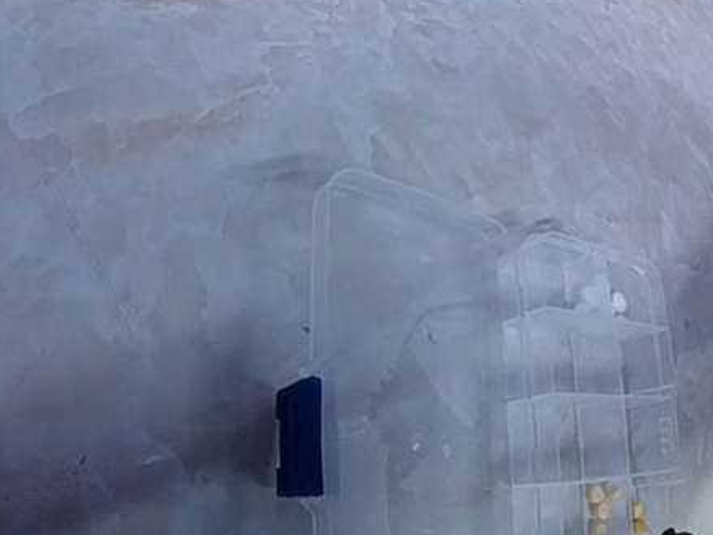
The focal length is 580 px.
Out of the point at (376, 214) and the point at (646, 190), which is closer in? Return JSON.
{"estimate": "point at (376, 214)"}
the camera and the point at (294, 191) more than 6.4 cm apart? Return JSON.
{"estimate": true}
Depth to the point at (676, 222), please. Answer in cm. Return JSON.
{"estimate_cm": 25.0}
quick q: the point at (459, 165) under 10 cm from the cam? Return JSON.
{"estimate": false}
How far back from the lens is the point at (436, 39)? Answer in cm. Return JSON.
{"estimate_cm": 21.1}
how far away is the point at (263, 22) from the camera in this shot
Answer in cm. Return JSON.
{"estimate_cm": 17.6}
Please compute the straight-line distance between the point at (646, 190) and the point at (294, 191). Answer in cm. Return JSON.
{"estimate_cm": 17.7}
